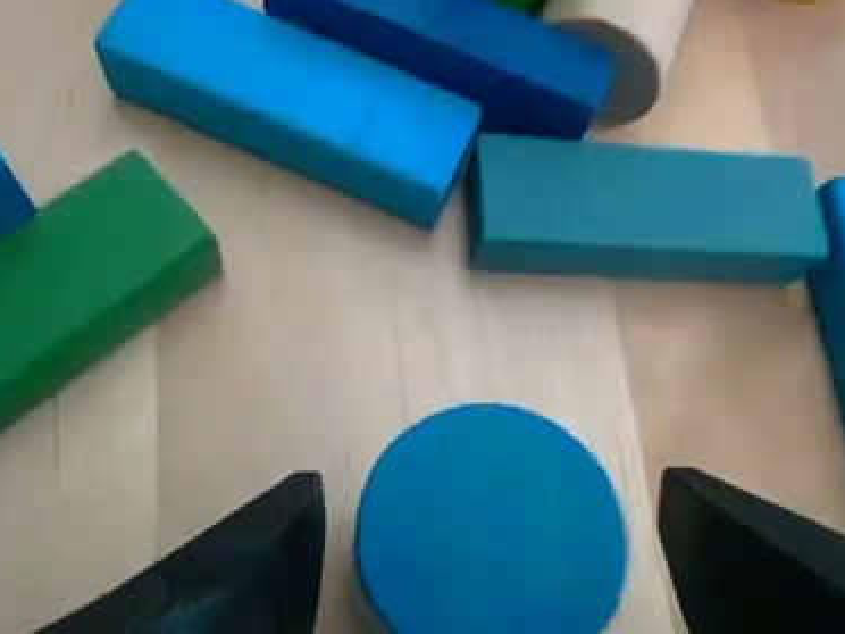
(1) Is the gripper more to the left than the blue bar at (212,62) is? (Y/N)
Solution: N
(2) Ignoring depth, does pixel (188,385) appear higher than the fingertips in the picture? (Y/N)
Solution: Y
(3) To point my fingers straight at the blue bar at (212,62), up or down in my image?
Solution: up
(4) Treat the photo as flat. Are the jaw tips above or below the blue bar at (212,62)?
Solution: below
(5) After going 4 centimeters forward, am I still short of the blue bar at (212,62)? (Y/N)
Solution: Y
